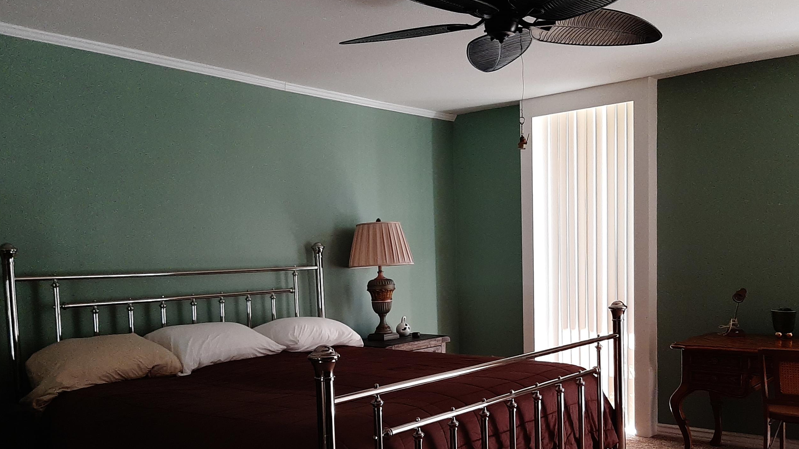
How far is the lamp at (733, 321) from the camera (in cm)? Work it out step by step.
Edge pixels: (737, 289), (734, 336)
Actual span ≈ 30.3 cm
Span in pixels = √((737 − 734)² + (336 − 289)²) = 47 px
Focal length ≈ 720 px
Depth = focal length × actual span ÷ span in pixels = 720 × 30.3 ÷ 47 = 464.2 cm
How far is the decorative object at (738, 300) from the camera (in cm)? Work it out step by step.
Edge pixels: (737, 289), (734, 336)
Actual span ≈ 30.5 cm
Span in pixels = √((737 − 734)² + (336 − 289)²) = 47 px
Depth = focal length × actual span ÷ span in pixels = 720 × 30.5 ÷ 47 = 467.2 cm
